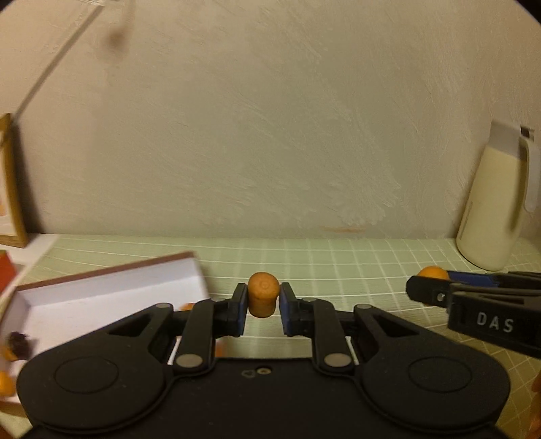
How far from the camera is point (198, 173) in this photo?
0.413m

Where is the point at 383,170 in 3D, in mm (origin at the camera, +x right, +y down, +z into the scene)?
(202, -101, 393)

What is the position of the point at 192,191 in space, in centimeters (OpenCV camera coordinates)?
(-12.9, -6.6, 42.8)

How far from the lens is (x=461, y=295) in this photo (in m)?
0.096

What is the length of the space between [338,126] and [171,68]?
28.6 cm

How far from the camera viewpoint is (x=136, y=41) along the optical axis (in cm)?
29.3

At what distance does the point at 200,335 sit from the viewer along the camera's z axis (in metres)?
0.074

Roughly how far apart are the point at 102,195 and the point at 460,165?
28.32 inches

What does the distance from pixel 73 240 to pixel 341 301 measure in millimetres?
534

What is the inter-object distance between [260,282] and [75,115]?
496 mm

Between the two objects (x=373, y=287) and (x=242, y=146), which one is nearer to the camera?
(x=373, y=287)

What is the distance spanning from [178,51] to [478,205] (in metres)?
0.564

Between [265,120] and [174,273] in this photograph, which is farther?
[265,120]

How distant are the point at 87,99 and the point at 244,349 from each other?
0.498 m

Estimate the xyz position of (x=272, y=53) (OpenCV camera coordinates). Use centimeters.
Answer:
(0.9, -26.5, 31.2)

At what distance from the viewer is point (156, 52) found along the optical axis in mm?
307

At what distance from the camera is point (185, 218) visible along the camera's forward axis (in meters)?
0.455

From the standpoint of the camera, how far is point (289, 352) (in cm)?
24.4

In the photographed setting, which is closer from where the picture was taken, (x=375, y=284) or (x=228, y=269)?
(x=375, y=284)

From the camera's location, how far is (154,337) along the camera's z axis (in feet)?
0.231

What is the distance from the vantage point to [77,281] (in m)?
0.282
